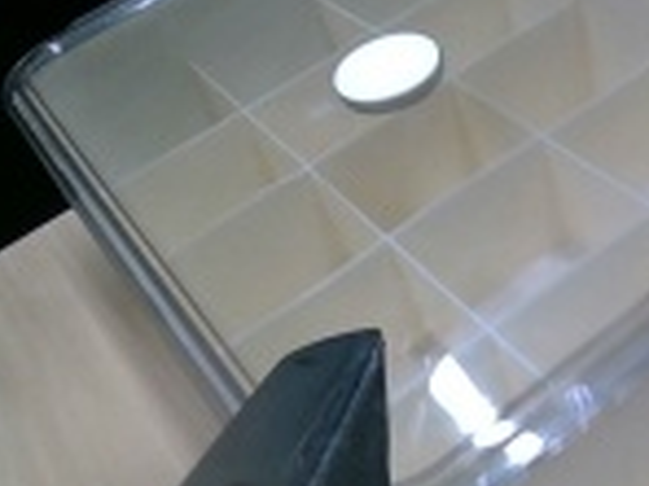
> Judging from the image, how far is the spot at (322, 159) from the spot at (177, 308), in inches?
4.0 inches
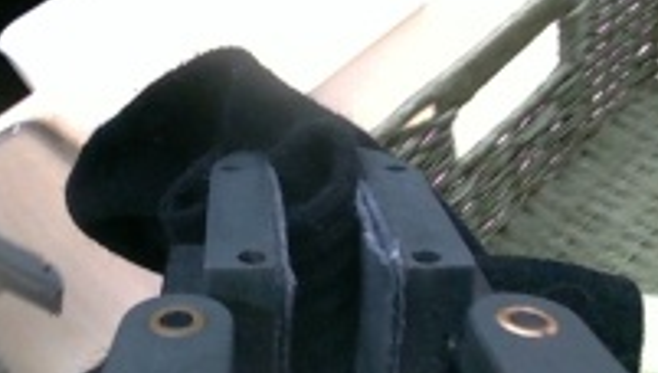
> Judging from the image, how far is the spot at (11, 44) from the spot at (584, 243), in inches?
16.6 inches
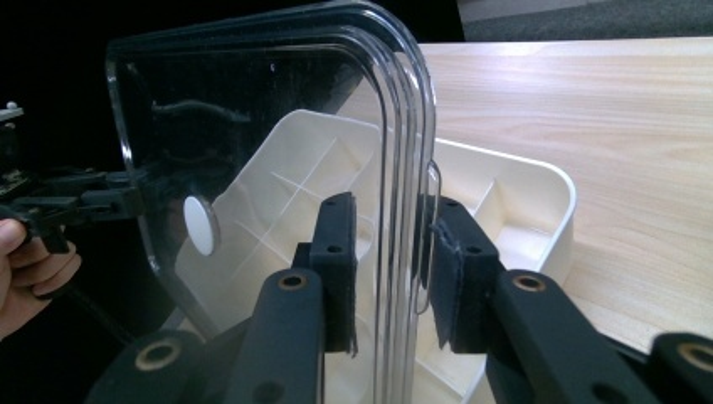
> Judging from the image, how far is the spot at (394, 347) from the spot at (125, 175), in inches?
12.3 inches
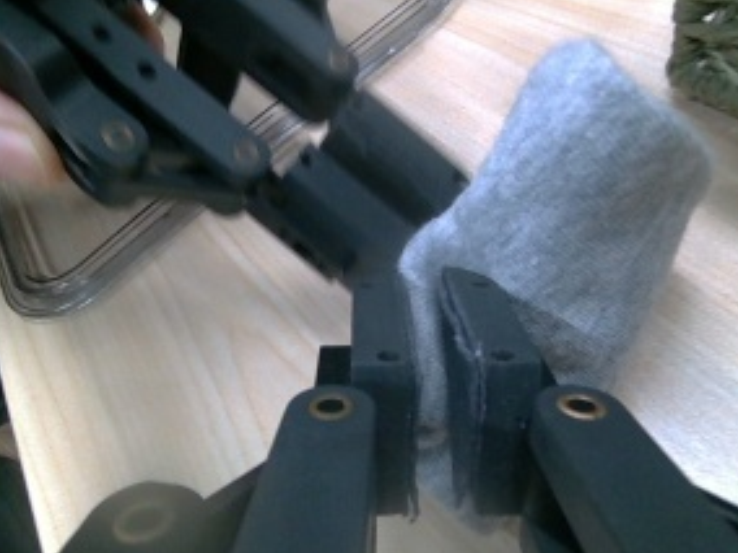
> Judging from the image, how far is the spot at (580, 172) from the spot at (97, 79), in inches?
3.4 inches
